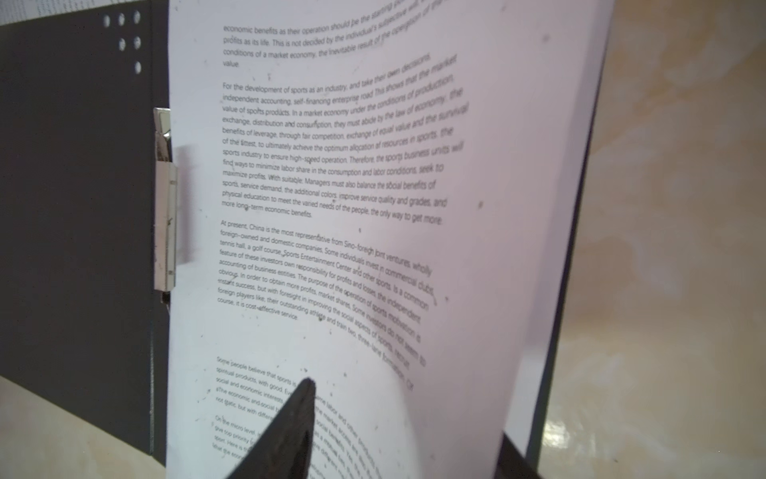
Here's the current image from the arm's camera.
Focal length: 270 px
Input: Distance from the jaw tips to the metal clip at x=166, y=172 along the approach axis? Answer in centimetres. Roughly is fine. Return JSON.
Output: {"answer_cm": 9}
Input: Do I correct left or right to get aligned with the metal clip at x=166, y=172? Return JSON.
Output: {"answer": "left"}
